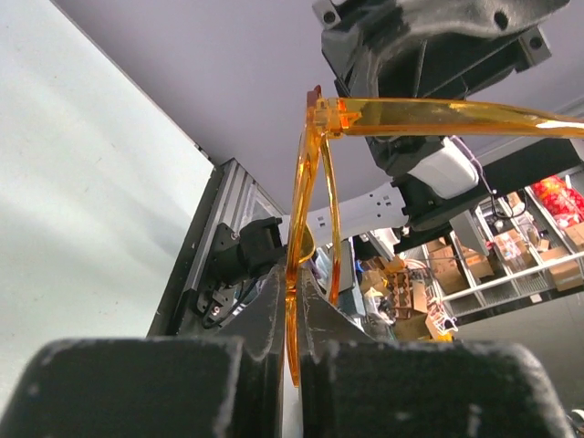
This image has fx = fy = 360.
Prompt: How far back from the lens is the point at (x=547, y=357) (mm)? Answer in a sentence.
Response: The range from the camera to the point at (x=547, y=357) is 3875 mm.

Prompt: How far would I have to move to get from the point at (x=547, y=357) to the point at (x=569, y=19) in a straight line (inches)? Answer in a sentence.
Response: Between the point at (x=547, y=357) and the point at (x=569, y=19), the distance is 172.4 in.

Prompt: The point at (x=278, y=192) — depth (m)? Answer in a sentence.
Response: Measured from the camera, the point at (x=278, y=192) is 0.909 m away.

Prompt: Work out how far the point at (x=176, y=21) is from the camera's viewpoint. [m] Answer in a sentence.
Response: The camera sees the point at (x=176, y=21) at a depth of 0.644 m.

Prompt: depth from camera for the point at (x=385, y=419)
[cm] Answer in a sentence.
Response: The distance from the camera to the point at (x=385, y=419) is 3.0 cm.

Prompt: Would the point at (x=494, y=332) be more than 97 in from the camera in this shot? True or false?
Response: true

